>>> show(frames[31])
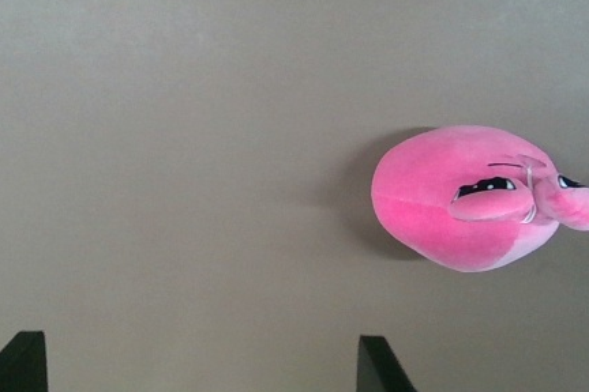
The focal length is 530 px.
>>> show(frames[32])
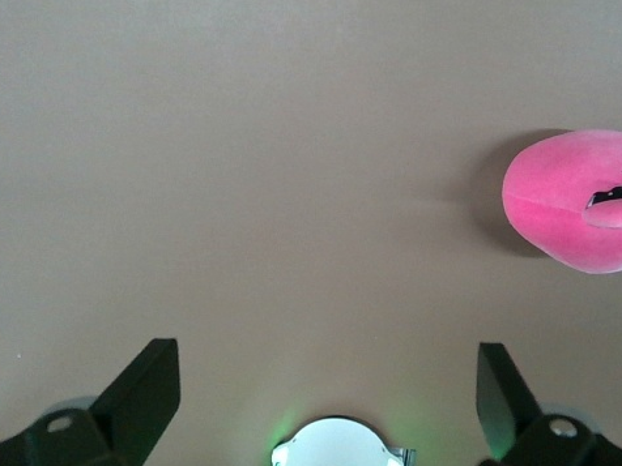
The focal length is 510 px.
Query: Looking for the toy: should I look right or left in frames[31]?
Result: Right
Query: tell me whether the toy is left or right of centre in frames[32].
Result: Right
